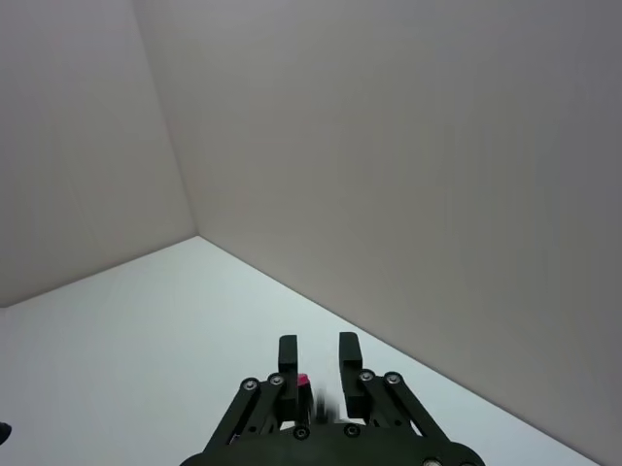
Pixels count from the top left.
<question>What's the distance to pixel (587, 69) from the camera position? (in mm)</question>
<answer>It's 236 millimetres away.</answer>
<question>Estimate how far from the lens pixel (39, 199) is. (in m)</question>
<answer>0.735 metres.</answer>
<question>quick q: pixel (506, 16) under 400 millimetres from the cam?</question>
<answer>yes</answer>
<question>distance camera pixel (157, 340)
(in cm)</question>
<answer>About 57.9 centimetres from the camera.</answer>
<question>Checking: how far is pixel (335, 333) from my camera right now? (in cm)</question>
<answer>The depth is 53.9 centimetres.</answer>
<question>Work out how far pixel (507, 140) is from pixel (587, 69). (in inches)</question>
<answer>Looks like 2.6 inches.</answer>
